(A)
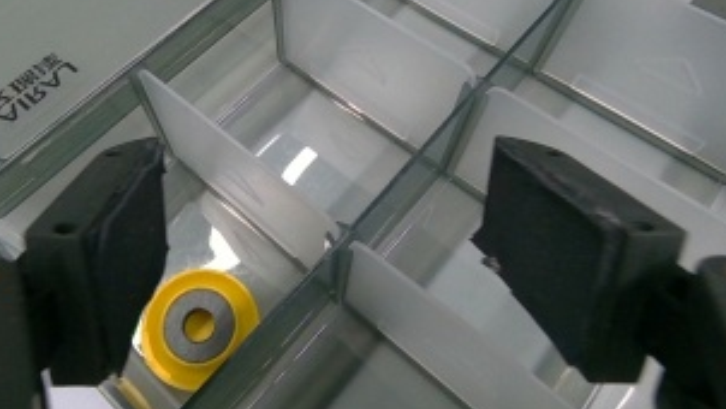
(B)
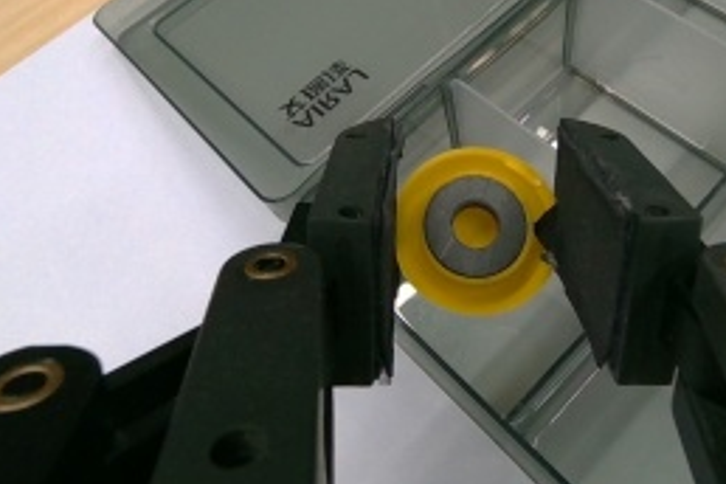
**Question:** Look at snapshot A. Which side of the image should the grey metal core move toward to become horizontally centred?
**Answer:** right

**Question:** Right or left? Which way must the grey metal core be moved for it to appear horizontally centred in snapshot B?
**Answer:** left

